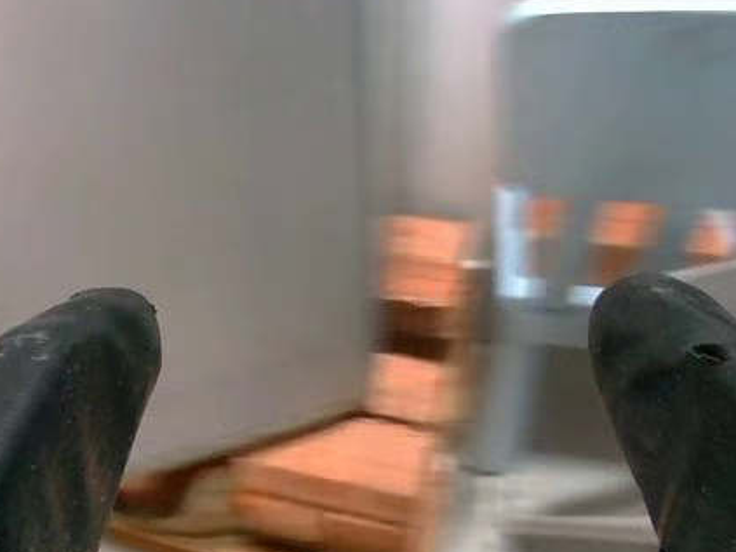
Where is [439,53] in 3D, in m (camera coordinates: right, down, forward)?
(0.091, -0.288, 0.928)

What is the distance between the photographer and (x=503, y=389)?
86.8 cm

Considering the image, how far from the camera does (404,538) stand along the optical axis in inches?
30.85

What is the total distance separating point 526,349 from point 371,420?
0.645 feet

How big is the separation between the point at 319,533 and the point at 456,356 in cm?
27.3

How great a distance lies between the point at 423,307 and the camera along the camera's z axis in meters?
0.92

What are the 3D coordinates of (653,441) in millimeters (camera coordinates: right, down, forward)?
(33, 19, 85)

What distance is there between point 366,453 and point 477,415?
0.20 metres

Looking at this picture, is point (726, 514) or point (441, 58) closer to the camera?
point (726, 514)

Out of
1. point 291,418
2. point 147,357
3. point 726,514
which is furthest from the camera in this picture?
point 291,418

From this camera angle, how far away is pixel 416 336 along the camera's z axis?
935mm

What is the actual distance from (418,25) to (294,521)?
62.8cm

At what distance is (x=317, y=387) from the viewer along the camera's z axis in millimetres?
782

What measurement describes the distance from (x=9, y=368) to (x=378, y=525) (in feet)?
2.51

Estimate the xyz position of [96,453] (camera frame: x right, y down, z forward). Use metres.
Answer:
(-0.031, 0.020, 0.078)

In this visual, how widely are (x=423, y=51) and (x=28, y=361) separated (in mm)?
915

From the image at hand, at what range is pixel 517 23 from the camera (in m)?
0.56

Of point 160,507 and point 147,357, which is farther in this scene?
point 160,507

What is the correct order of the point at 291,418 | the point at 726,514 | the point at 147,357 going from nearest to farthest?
the point at 726,514
the point at 147,357
the point at 291,418

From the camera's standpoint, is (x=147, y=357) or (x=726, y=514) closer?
(x=726, y=514)

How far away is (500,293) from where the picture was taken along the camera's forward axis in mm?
821

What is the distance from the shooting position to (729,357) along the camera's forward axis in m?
0.07

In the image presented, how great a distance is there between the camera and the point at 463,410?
0.93 meters
